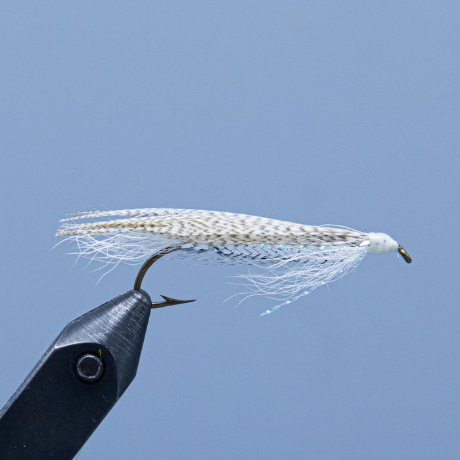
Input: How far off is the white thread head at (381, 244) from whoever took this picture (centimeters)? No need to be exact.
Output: about 13 centimetres
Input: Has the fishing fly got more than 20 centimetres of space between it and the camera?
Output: no
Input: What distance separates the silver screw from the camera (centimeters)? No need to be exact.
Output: about 11 centimetres
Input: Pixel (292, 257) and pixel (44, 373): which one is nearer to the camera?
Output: pixel (44, 373)
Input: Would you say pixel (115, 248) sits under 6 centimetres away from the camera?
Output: no
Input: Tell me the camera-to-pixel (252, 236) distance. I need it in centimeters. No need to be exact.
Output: about 13 centimetres
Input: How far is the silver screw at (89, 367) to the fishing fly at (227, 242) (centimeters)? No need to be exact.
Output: about 3 centimetres
